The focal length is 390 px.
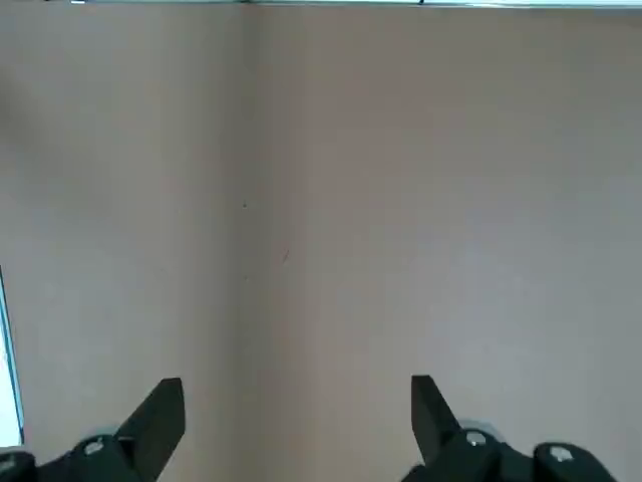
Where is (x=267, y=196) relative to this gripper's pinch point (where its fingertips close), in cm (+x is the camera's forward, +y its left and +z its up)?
(43.9, 7.6, 12.6)

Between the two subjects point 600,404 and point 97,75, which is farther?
point 600,404

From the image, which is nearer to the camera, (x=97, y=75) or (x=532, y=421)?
(x=97, y=75)

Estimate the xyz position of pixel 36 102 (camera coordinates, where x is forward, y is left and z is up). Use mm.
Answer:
(581, 431, 211)

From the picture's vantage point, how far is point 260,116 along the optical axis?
58.8 cm

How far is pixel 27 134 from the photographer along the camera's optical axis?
58.3 centimetres

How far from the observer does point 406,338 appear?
0.613 m

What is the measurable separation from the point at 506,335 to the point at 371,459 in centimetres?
29.2

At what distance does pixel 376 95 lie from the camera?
1.930 ft

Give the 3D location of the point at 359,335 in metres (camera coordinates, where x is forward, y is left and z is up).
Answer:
(0.609, -0.058, -0.146)

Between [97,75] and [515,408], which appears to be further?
[515,408]

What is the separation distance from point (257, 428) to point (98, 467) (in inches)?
22.94

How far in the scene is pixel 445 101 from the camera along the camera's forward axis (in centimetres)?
58.9

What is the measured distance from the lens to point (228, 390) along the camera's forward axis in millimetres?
610

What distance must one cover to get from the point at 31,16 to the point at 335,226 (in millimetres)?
545

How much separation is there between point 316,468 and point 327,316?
0.247 meters

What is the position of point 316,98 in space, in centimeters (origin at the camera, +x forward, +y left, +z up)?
(58.8, 0.9, 21.8)

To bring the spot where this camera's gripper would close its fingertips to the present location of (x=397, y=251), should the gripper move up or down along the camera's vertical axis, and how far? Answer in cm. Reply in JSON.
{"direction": "up", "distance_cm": 4.1}

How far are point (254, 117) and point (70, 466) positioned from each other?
555 millimetres

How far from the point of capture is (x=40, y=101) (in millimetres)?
581

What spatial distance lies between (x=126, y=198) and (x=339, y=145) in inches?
13.16

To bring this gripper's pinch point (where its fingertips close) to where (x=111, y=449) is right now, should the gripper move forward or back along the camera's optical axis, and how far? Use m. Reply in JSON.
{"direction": "back", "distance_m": 0.060}

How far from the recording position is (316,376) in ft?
2.006

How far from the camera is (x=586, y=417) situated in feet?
2.032

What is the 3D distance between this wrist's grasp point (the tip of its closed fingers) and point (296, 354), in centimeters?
47.0
